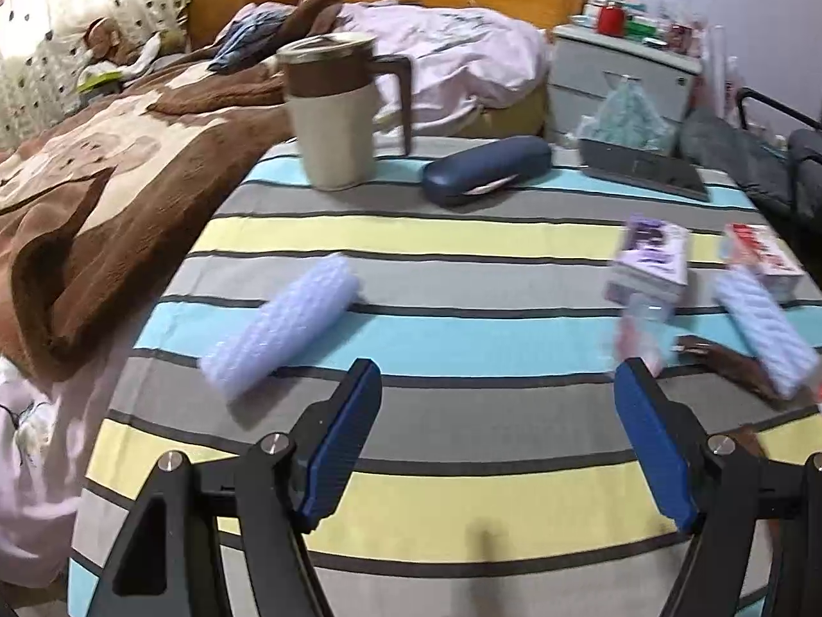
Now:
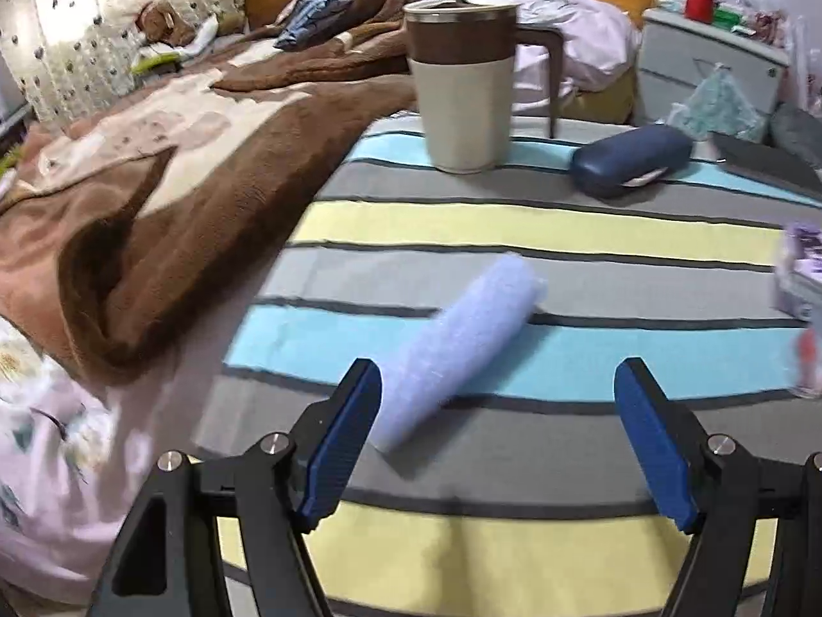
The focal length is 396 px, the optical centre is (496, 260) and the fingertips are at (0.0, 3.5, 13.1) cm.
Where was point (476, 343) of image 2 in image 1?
[296, 327]
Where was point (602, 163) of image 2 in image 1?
[448, 174]
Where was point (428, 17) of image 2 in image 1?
[296, 58]
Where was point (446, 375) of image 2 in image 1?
[272, 351]
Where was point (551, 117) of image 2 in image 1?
[409, 136]
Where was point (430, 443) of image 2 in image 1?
[263, 402]
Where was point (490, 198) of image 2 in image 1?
[346, 210]
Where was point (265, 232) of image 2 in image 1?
[174, 246]
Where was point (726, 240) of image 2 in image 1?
[566, 238]
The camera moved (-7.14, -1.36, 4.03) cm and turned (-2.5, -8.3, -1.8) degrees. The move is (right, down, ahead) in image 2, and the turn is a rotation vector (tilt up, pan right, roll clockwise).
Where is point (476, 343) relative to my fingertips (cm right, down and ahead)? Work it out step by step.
In image 1: (296, 327)
Lens distortion: too large to triangulate
Estimated depth ≈ 16.7 cm
Right of the camera = (x - centre x) × depth / focal length = (476 - 496) × 16.7 / 396 = -0.8 cm
Down from the camera = (y - centre y) × depth / focal length = (343 - 260) × 16.7 / 396 = 3.5 cm
From the fingertips = (right, down, depth) - fingertips = (-0.8, 3.5, 16.7) - (0.0, 3.5, 13.1) = (-0.8, 0.0, 3.6) cm
Between the fingers? no
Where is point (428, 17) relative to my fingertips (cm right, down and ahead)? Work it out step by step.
In image 1: (296, 58)
Lens distortion: too large to triangulate
Estimated depth ≈ 22.8 cm
Right of the camera ≈ -4.6 cm
Down from the camera ≈ -16.4 cm
From the fingertips = (right, down, depth) - fingertips = (-4.6, -16.4, 22.8) - (0.0, 3.5, 13.1) = (-4.6, -19.9, 9.7) cm
Between the fingers? no
